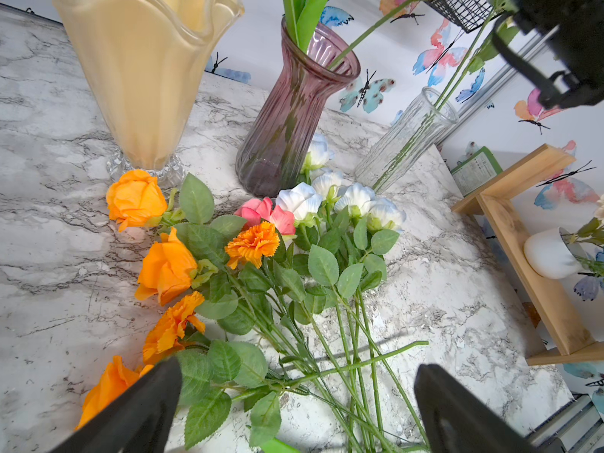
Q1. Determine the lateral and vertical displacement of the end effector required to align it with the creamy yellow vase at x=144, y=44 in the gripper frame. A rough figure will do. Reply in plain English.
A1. It's 0.11 meters to the left and 0.12 meters up in the gripper's frame.

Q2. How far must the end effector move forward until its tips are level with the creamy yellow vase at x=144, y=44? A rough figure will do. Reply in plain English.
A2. The creamy yellow vase at x=144, y=44: 0.16 meters.

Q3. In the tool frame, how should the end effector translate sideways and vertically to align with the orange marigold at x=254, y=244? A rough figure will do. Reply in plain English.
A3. The alignment correction needed for the orange marigold at x=254, y=244 in the end effector's frame is 0.05 meters to the left and 0.05 meters down.

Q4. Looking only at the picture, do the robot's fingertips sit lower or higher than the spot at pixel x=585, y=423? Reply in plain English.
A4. The robot's fingertips are higher in the picture.

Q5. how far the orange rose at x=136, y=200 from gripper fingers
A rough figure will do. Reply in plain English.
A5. About 0.27 meters from the orange rose at x=136, y=200.

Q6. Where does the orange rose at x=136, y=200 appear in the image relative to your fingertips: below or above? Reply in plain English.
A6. The orange rose at x=136, y=200 appears above the fingertips in the image.

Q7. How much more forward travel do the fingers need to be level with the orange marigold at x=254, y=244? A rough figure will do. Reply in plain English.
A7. 0.18 meters or so.

